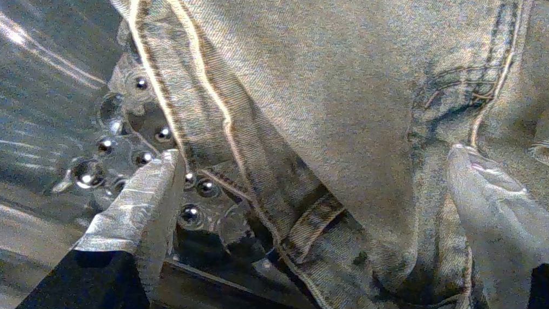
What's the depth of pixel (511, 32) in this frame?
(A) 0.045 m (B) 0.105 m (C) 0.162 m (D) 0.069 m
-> C
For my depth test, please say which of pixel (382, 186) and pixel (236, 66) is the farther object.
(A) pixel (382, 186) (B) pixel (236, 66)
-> A
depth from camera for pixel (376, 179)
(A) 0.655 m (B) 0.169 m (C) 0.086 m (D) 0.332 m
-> B
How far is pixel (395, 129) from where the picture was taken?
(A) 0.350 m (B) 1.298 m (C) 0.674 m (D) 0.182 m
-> D
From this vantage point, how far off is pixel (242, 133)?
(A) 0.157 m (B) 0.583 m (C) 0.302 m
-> A
